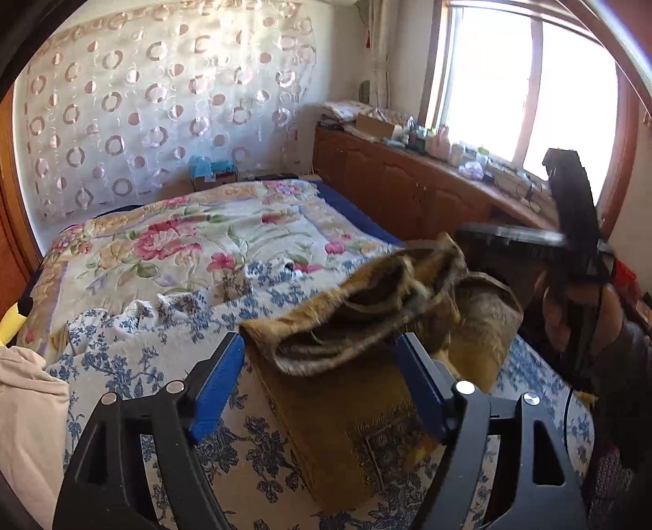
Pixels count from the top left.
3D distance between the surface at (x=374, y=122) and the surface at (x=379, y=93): 0.41 meters
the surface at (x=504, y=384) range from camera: 0.20 meters
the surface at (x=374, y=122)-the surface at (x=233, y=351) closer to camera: the surface at (x=233, y=351)
